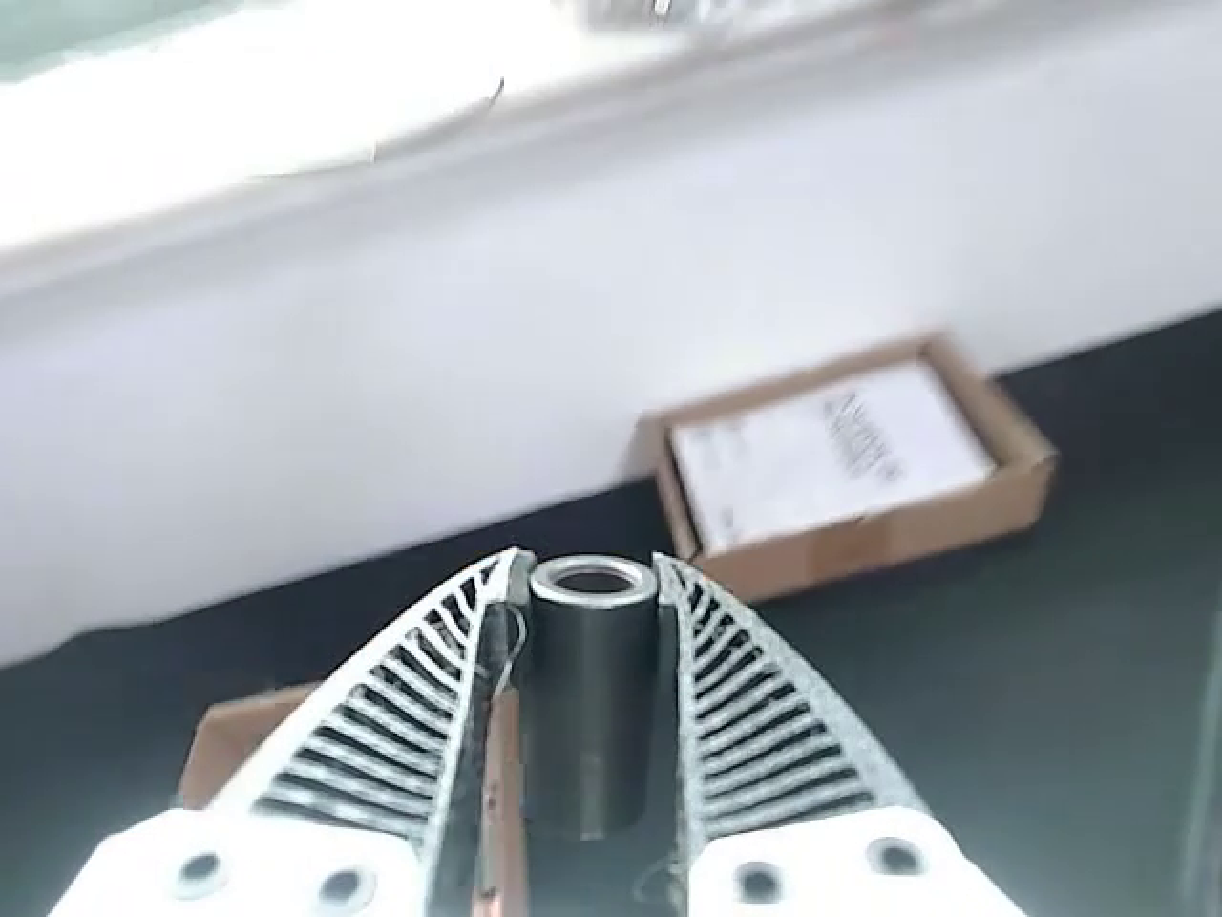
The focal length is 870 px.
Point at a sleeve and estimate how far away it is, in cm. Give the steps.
Pixel: (592, 736)
Edge pixels: (521, 691), (653, 702)
Span in the image = sqrt((653 - 521)**2 + (702 - 691)**2) = 132 px
Real span ~ 1.9 cm
Depth = focal length * real span / span in the image = 870 * 1.9 / 132 = 12.5 cm
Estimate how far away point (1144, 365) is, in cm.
49.7
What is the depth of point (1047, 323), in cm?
50.5
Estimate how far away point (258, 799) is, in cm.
8.4
